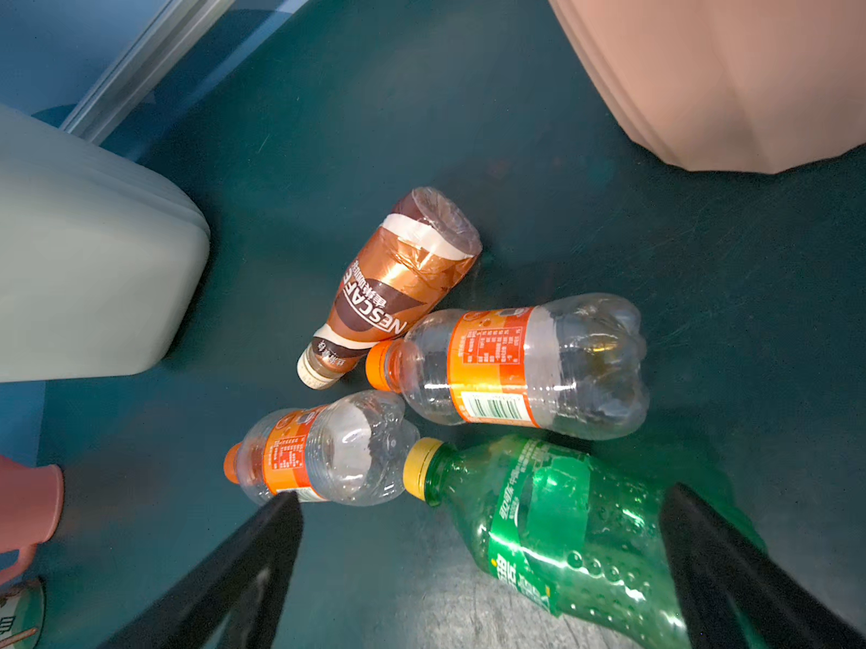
[request] If the arm must grab whichever item is horizontally nearer the right edge of the image, which does it take, the brown white-capped bottle at [420, 252] or the green bottle at [554, 519]?
[reply] the green bottle
[request] A vertical line sweeps across the photo from right to left. Which does it reach last, the green bottle at [554, 519] or the brown white-capped bottle at [420, 252]?
[reply] the brown white-capped bottle
